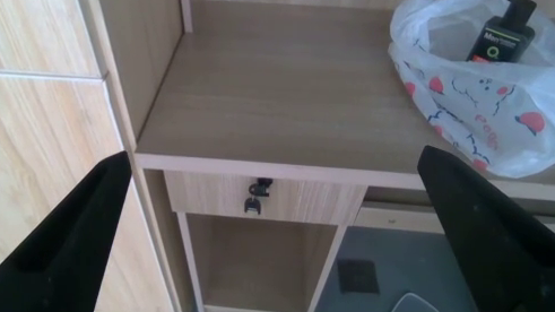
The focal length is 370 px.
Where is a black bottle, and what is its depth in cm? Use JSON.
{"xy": [505, 36], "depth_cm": 50.7}
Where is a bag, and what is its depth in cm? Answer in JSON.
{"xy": [513, 112], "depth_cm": 41.4}
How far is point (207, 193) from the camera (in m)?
0.531
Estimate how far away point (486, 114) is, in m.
0.439
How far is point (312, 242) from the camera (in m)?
0.861
